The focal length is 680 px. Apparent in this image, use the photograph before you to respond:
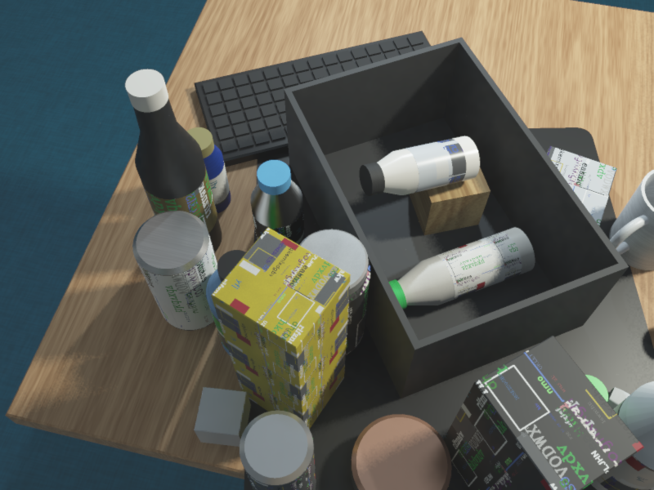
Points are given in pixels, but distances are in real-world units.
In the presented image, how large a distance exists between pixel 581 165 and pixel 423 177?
21.6 cm

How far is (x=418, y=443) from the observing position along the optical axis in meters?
0.581

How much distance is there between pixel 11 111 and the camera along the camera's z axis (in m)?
2.075

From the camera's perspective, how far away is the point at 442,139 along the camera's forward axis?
79.5cm

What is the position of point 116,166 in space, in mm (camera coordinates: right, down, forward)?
(-610, -229, 1967)

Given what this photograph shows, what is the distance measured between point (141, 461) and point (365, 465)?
43.55 inches

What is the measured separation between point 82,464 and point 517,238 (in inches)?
48.81

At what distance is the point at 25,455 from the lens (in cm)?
154.1

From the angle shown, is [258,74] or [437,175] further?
[258,74]

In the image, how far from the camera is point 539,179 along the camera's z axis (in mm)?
650

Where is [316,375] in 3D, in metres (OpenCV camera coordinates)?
(-0.008, 0.103, 0.535)

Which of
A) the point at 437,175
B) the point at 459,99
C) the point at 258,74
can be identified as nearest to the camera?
the point at 437,175

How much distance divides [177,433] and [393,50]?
1.730ft

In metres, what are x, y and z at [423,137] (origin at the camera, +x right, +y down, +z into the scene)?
(0.114, -0.126, 0.797)

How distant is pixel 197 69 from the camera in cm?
85.9

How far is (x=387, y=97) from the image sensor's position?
0.742 metres

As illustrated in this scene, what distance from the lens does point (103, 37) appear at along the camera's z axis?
88.33 inches

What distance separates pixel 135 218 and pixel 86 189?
128.0cm

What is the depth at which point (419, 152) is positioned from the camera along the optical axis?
64.3cm

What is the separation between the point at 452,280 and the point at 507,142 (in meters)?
0.155

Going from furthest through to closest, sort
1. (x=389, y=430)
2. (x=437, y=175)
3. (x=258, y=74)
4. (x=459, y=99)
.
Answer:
(x=258, y=74) → (x=459, y=99) → (x=437, y=175) → (x=389, y=430)

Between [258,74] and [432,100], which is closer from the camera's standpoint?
[432,100]
